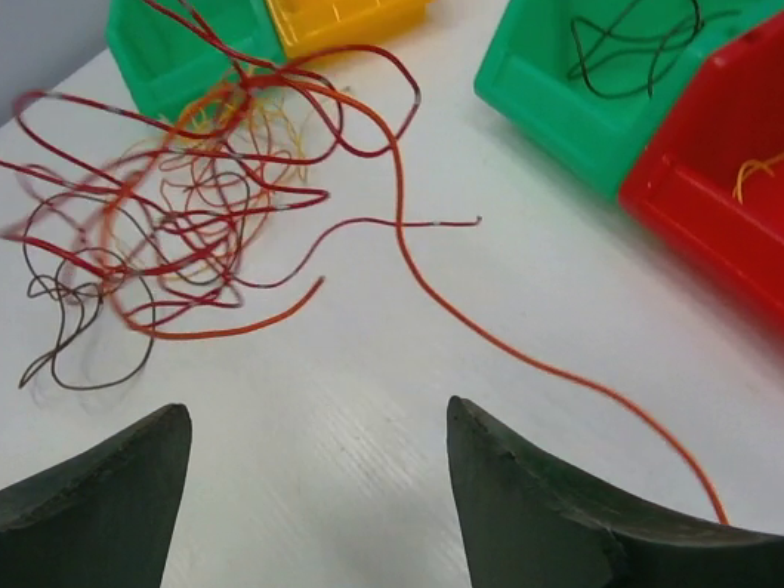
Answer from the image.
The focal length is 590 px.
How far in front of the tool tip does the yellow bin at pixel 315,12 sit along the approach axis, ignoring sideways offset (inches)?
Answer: 14.6
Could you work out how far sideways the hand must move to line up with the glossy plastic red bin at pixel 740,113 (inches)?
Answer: right 6.9
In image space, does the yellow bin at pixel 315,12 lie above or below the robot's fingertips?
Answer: above
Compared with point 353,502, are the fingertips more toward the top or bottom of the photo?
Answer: top
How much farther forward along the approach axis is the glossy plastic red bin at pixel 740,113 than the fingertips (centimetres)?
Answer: 14.7
